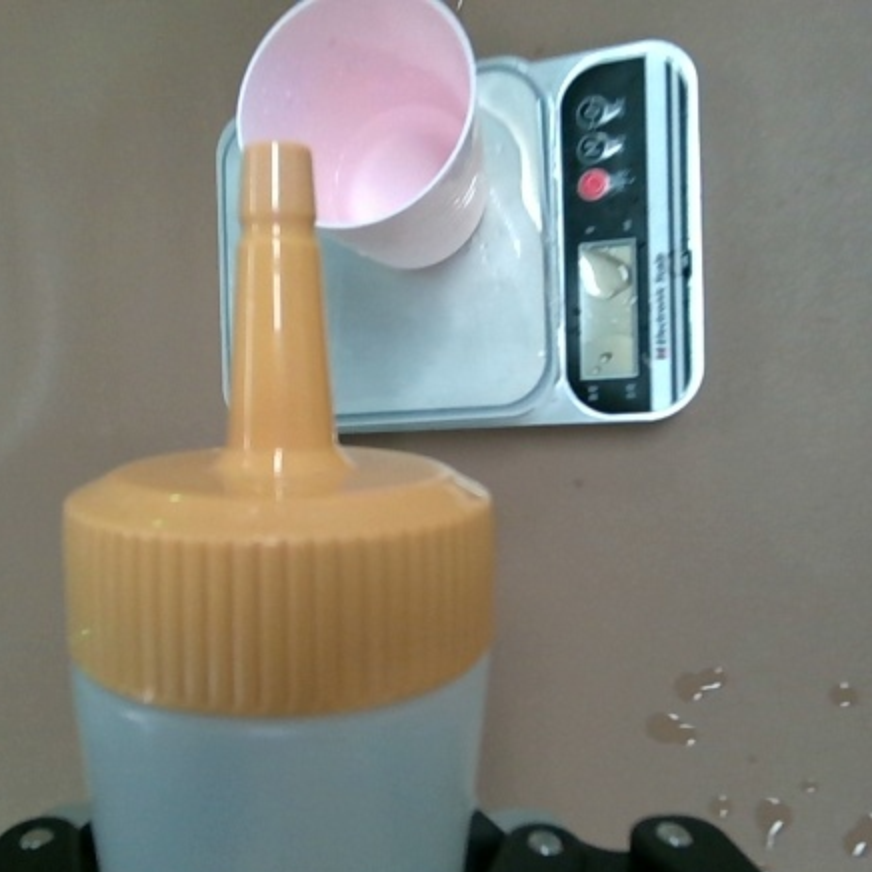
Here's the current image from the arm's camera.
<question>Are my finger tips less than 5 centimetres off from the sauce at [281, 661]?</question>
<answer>nope</answer>
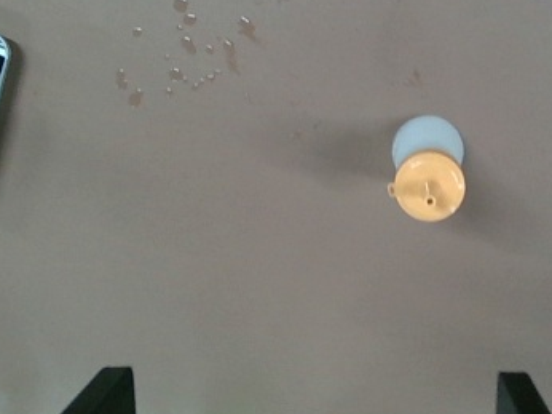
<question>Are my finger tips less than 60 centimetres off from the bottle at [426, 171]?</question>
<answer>yep</answer>
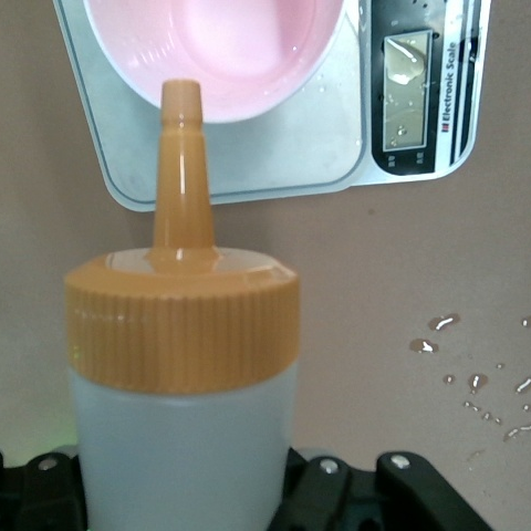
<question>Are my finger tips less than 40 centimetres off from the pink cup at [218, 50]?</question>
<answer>yep</answer>
